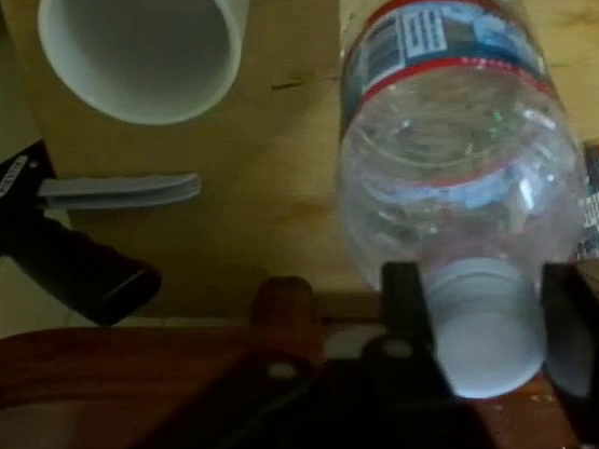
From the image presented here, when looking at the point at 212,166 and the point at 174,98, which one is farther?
the point at 212,166

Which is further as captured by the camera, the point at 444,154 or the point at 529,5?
the point at 529,5

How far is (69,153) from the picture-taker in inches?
19.18

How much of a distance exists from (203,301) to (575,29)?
305 millimetres

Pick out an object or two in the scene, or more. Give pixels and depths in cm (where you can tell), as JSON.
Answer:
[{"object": "clear plastic water bottle", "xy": [446, 96]}, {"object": "white cap", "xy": [490, 344], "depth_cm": 15.8}]

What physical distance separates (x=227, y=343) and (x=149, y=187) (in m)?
0.131

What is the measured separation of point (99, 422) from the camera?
40.9 cm

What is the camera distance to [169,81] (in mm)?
365

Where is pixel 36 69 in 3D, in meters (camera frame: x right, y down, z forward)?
(-0.147, -0.086, 0.450)

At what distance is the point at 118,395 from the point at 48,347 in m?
0.047

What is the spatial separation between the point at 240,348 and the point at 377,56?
22.5 cm

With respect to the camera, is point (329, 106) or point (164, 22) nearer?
point (164, 22)

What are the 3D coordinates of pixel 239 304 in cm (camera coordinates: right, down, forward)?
(-4.3, 5.7, 56.6)

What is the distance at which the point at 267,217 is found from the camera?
0.514m

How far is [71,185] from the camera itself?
493 millimetres

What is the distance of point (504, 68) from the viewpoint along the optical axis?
190mm

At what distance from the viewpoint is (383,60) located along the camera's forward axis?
201 millimetres

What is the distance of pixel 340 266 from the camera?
1.774 feet
